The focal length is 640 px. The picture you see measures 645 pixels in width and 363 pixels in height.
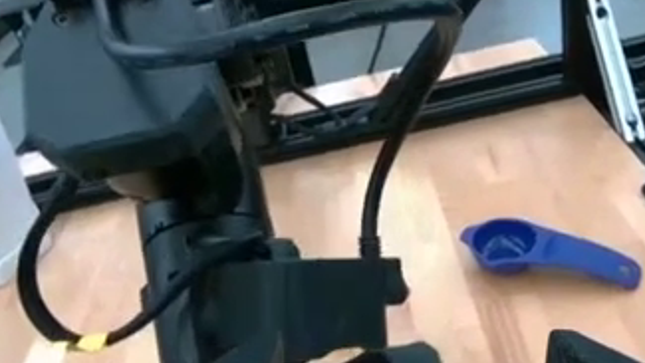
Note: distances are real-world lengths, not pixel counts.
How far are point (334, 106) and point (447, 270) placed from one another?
0.963 ft

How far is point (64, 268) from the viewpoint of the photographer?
639mm

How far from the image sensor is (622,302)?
432 millimetres

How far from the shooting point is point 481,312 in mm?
458

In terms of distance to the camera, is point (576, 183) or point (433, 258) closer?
point (433, 258)

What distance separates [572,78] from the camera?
0.678 m

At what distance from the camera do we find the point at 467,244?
48.9 centimetres

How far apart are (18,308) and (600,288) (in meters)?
0.505

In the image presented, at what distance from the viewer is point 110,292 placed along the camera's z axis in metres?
0.587

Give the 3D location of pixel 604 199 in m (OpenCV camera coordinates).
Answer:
(0.239, 0.015, 0.532)

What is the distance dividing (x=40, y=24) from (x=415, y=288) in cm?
34.9

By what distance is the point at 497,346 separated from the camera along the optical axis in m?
0.427

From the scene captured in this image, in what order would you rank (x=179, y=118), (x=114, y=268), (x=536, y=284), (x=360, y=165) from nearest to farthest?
(x=179, y=118) < (x=536, y=284) < (x=114, y=268) < (x=360, y=165)

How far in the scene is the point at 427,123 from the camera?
69.8 centimetres

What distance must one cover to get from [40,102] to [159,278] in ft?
0.264

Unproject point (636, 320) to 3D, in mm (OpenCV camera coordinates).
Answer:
(213, 94, 416)

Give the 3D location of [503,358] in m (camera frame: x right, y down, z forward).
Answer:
(0.122, 0.119, 0.418)

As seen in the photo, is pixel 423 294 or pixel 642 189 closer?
pixel 423 294

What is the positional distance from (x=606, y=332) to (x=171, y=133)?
33.8 cm

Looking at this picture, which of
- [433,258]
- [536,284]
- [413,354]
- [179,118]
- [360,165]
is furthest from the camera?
[360,165]

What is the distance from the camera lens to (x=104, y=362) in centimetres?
51.1

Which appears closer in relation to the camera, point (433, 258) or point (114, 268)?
point (433, 258)

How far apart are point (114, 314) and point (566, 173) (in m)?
0.420
